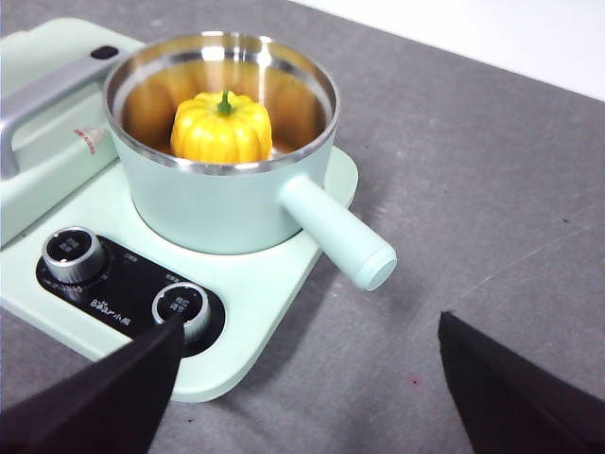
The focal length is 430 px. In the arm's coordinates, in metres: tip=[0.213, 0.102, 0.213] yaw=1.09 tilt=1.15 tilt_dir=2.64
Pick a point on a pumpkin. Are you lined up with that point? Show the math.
Pumpkin: at (222, 128)
Spot straight below the gripper: below the image
Offset right in the image ≈ -0.062 m
Offset up in the image ≈ 0.215 m
Image right, in the arm's axes = (cos(yaw), sin(yaw)) = (cos(1.09), sin(1.09)) = (0.462, 0.887)
Image up, in the arm's axes = (-sin(yaw), cos(yaw)) = (-0.887, 0.462)
Move = offset right × image right + offset up × image up = -0.062 × (0.462, 0.887) + 0.215 × (-0.887, 0.462) = (-0.219, 0.044) m
New position = tip + move = (0.213, 0.102) + (-0.219, 0.044) = (-0.006, 0.146) m
Length of the move = √((-0.219)² + 0.044²) = 0.223 m
Lined up (within 0.02 m)? 0.223 ≥ 0.02, so no
